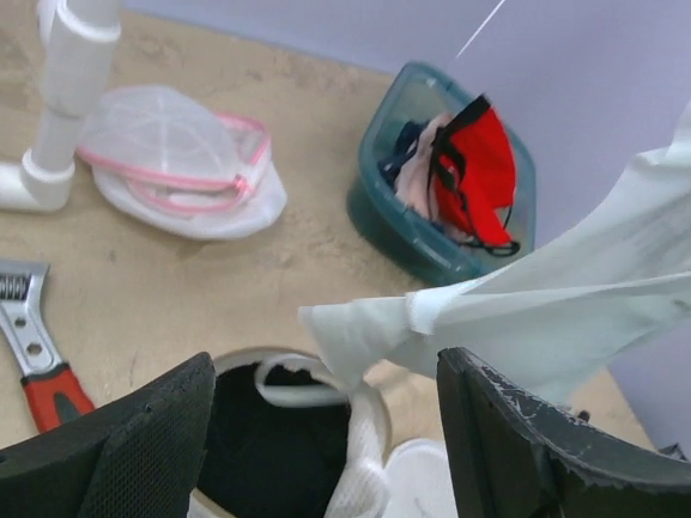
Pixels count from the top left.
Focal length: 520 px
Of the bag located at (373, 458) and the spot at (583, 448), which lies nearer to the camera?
the spot at (583, 448)
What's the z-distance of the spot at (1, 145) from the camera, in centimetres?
roughly 42.1 cm
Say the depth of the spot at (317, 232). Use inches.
roughly 22.1 in
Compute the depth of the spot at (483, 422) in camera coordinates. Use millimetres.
roughly 114 mm
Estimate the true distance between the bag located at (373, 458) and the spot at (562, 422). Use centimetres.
roughly 28.2 cm
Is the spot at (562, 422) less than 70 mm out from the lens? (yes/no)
no
